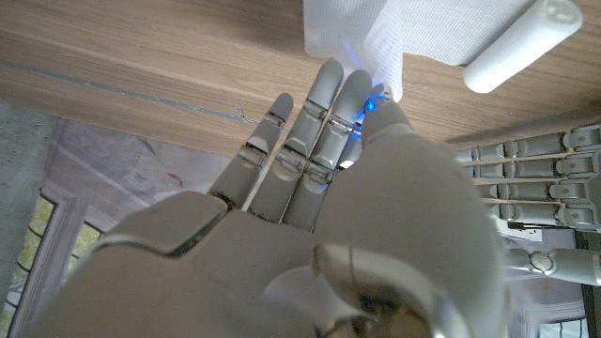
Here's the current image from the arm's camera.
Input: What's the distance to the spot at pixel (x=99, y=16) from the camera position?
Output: 7.9 inches or so.
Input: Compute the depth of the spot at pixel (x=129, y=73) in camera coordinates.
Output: Its depth is about 11.2 inches.
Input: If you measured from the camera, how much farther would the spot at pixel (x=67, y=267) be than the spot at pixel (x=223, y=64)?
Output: 11.3 inches behind.
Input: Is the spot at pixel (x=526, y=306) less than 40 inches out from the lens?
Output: yes
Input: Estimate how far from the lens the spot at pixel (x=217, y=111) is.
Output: Roughly 13.3 inches from the viewpoint.
